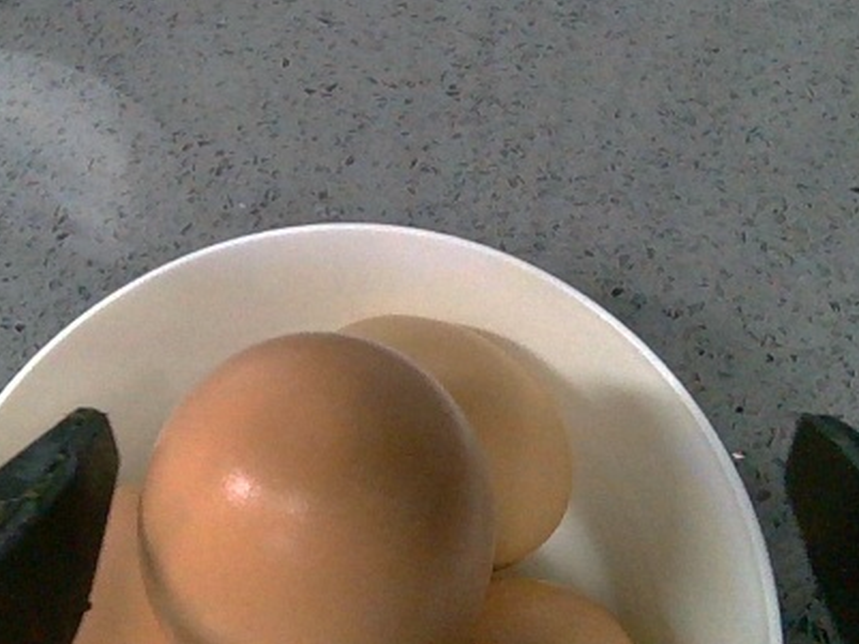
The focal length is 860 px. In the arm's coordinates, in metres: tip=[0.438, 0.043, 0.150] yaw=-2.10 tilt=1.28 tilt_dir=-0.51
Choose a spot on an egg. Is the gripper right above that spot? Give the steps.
Egg: at (320, 508)
Spot straight below the gripper: (435, 436)
Offset right in the image ~ -0.011 m
Offset up in the image ~ -0.015 m
Image right, in the arm's axes = (cos(yaw), sin(yaw)) = (cos(-2.10), sin(-2.10)) = (-0.505, -0.863)
Image up, in the arm's axes = (-sin(yaw), cos(yaw)) = (0.863, -0.505)
Move = offset right * image right + offset up * image up = -0.011 * (-0.505, -0.863) + (-0.015) * (0.863, -0.505) = (-0.007, 0.017) m
New position = tip + move = (0.438, 0.043) + (-0.007, 0.017) = (0.431, 0.060) m
Length of the move = sqrt((-0.007)**2 + 0.017**2) = 0.018 m
Lined up (within 0.02 m)? 0.018 < 0.02, so yes
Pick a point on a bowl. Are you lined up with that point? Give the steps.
Bowl: at (658, 540)
Spot straight below the gripper: (435, 436)
Offset right in the image ~ 0.034 m
Offset up in the image ~ 0.003 m
Image right, in the arm's axes = (cos(yaw), sin(yaw)) = (cos(-2.10), sin(-2.10)) = (-0.505, -0.863)
Image up, in the arm's axes = (-sin(yaw), cos(yaw)) = (0.863, -0.505)
Move = offset right * image right + offset up * image up = 0.034 * (-0.505, -0.863) + 0.003 * (0.863, -0.505) = (-0.015, -0.031) m
New position = tip + move = (0.438, 0.043) + (-0.015, -0.031) = (0.423, 0.012) m
Length of the move = sqrt((-0.015)**2 + (-0.031)**2) = 0.034 m
Lined up (within 0.02 m)? 0.034 >= 0.02, so no
